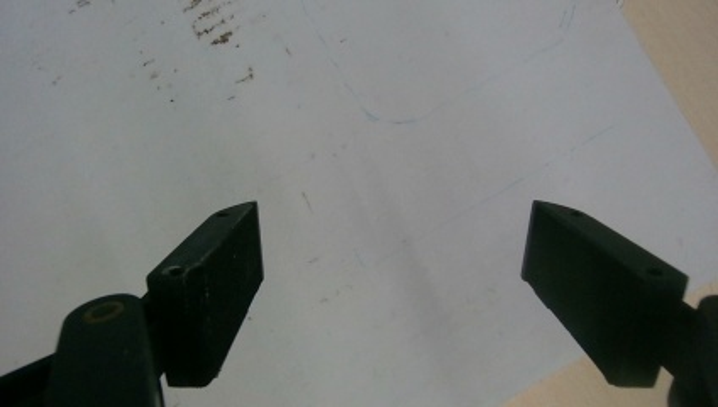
> How far is the surface at (99, 223) from me, looking through this camera (cm)? Format: JSON
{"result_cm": 24.7}
> From where this photo was taken, how far away is the surface at (75, 70) (cm)? Format: JSON
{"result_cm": 25.6}
> In the actual world, the surface at (132, 112) is how far from the surface at (75, 70) (cm)? Format: JSON
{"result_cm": 5.2}
> The surface at (427, 111) — depth (cm)? Format: JSON
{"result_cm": 25.6}
> depth of the surface at (236, 385)
[cm] Format: JSON
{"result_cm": 23.9}
> How far is the surface at (447, 350) from where the picture was taken (cm)? Format: JSON
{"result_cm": 24.3}
